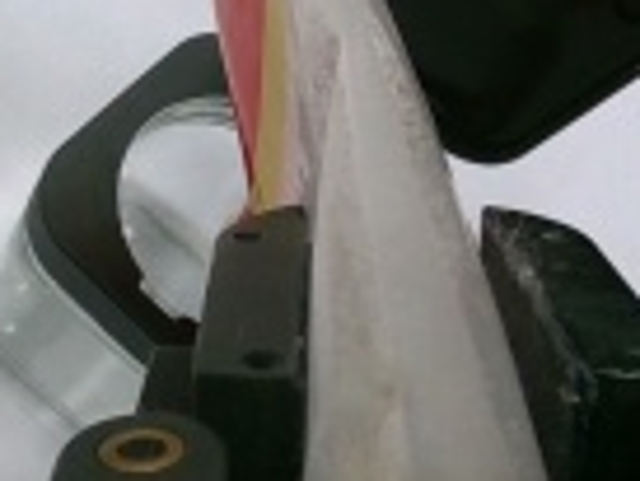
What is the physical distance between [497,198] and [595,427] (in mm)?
292

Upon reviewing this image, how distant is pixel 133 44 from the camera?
32.2cm

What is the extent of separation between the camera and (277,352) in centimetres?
8.7

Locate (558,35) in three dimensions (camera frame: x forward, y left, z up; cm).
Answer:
(20.7, -4.8, 4.1)

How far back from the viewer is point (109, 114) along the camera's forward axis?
0.216 metres

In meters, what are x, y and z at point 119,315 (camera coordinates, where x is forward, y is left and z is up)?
(0.204, 0.041, -0.015)

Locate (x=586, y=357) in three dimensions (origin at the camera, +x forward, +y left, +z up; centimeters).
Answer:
(8.4, -2.2, -1.0)

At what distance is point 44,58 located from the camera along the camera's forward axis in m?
0.306

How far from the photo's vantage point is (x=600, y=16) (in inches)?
7.90

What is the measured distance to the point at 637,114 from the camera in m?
0.418

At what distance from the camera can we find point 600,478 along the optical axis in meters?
0.083

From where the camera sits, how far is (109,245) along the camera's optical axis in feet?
0.675

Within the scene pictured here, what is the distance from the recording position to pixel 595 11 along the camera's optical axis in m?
0.201

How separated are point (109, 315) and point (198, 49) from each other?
66 mm
